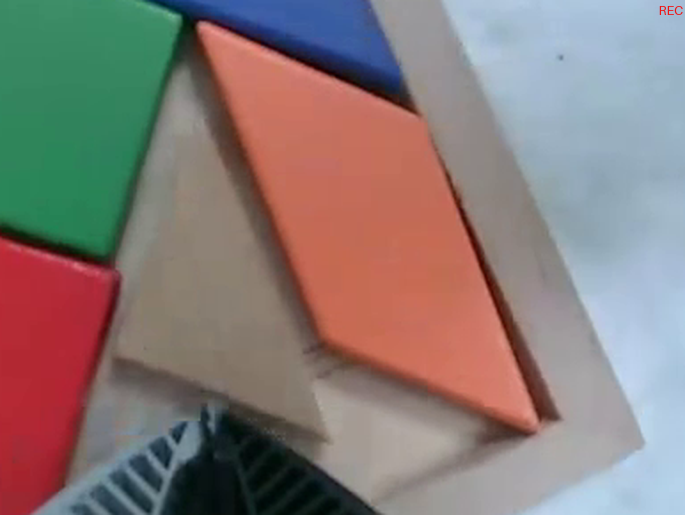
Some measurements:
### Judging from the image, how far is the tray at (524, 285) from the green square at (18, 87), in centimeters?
About 7.9 cm

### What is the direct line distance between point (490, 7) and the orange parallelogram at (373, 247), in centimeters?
About 4.1 cm

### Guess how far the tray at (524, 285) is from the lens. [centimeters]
About 12.5 cm

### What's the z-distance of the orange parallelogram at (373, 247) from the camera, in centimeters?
About 11.9 cm

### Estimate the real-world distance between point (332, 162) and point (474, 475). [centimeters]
About 5.2 cm

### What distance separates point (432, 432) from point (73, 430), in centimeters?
About 5.5 cm

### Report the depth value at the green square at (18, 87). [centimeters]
About 11.0 cm

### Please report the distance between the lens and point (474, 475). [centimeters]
About 12.3 cm

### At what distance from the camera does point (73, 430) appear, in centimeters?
About 11.6 cm

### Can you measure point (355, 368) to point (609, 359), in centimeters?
About 4.0 cm

